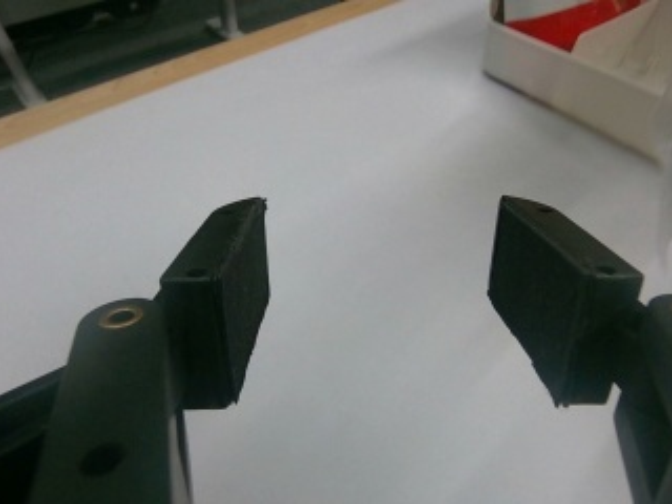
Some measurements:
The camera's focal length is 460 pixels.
(1) what is distance of the open white box near (580,85) to the camera
Options: 13.6in | 21.1in
Solution: 13.6in
(2) How far is the spot at pixel (24,185) from where the picture was taken?
Options: 24.5in | 8.8in | 12.4in | 17.4in
Solution: 12.4in
(3) In the actual world, the spot at pixel (242,139) is how far from the open white box near (580,85)?
Options: 1.3in | 2.6in | 10.4in | 5.2in
Solution: 10.4in
